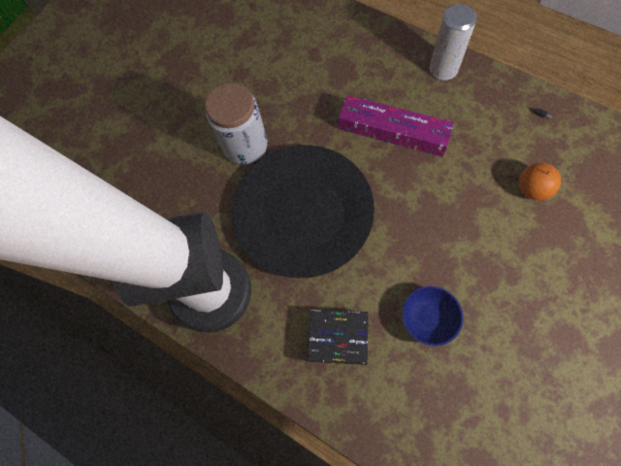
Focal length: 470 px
How distant is the bowl at (433, 316) from the surface at (335, 235)? Measure in mm. Roughly is fine.
201
What depth does the camera see the bowl at (433, 316) at? Measure in mm. Roughly is fine.
725
In this image, which is closer: the box at (338, 337) or the surface at (275, 180)?
box at (338, 337)
